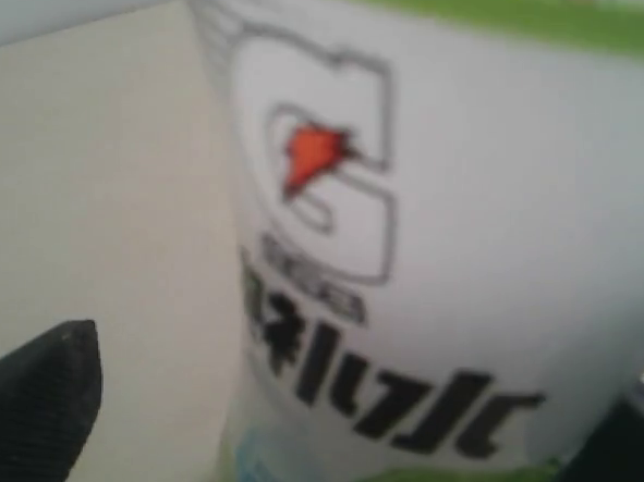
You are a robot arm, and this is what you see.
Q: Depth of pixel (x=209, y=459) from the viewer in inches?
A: 6.0 inches.
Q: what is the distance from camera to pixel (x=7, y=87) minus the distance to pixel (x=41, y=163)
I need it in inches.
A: 1.8 inches.
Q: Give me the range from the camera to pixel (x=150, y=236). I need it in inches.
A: 8.6 inches.
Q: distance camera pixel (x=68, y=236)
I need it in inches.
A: 8.3 inches.
